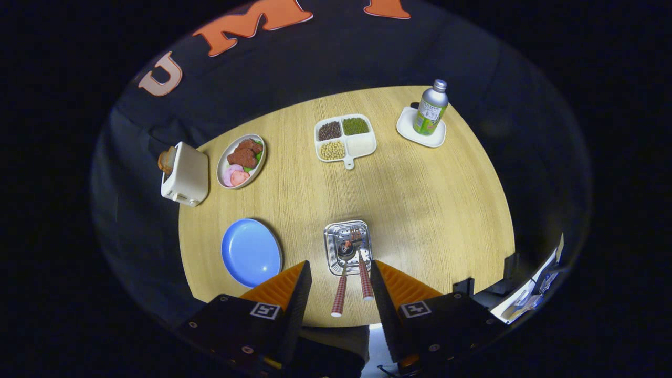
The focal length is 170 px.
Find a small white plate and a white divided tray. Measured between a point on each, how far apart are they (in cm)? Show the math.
Small white plate: pixel (432, 140), depth ≈ 37.9 cm
White divided tray: pixel (360, 143), depth ≈ 40.9 cm
Gap across the image ≈ 19.0 cm
Depth gap = 40.9 − 37.9 = 3.0 cm
Total distance = √(gap across the image² + depth gap²) = √(19.0² + 3.0²) = 19.2 cm
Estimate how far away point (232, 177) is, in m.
0.454
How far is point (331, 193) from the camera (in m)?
0.398
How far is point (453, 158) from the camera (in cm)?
36.0
